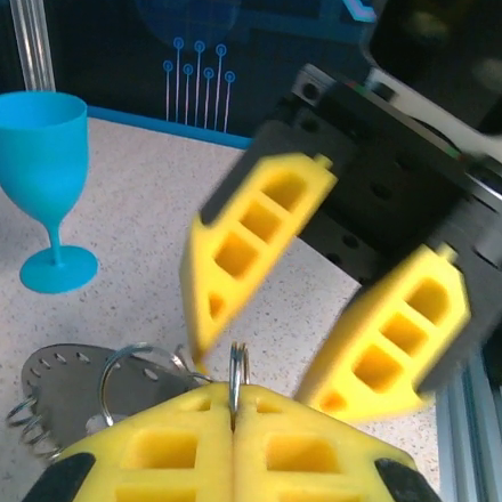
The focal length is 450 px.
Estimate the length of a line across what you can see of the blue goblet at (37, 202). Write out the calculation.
Real span ≈ 18.1 cm
Endpoints: (29, 92), (44, 292)
Span in the image = √((44 - 29)² + (292 - 92)²) = 201 px
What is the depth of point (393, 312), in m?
0.115
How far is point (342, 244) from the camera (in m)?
0.169
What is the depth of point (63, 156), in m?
0.345
